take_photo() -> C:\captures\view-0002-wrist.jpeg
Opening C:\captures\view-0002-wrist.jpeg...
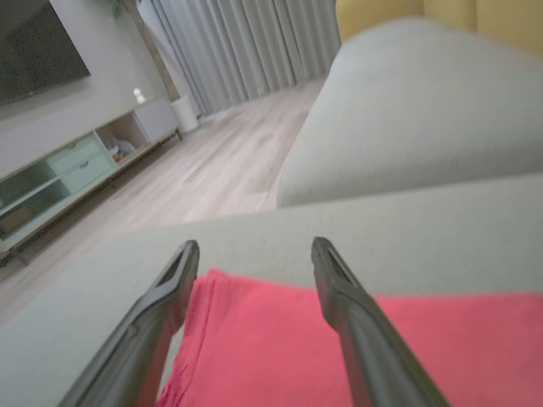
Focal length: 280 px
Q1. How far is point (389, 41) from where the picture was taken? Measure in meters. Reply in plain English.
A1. About 1.38 m from the camera.

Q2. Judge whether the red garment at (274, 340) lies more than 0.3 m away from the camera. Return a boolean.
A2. false

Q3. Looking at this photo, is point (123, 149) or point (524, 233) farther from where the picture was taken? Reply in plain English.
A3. Point (123, 149), I'd say.

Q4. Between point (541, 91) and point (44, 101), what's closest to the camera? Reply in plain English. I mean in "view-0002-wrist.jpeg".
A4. That's point (541, 91).

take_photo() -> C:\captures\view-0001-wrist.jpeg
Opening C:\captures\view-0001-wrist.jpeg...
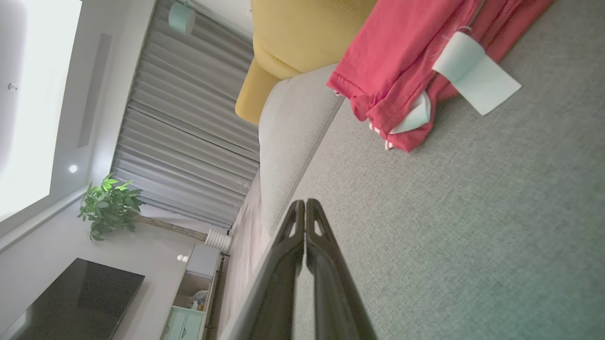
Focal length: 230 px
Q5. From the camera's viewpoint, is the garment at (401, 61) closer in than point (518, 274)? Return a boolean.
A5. false

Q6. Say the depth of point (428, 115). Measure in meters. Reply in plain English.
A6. I'd estimate 0.17 m.

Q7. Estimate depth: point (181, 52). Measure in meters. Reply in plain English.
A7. Roughly 3.15 m.

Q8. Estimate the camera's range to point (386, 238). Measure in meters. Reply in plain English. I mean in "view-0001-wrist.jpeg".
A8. The camera is 0.18 m from point (386, 238).

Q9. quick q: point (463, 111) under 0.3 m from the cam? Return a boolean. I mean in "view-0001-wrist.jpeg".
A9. true

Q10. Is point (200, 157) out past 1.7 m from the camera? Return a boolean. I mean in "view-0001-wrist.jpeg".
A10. true

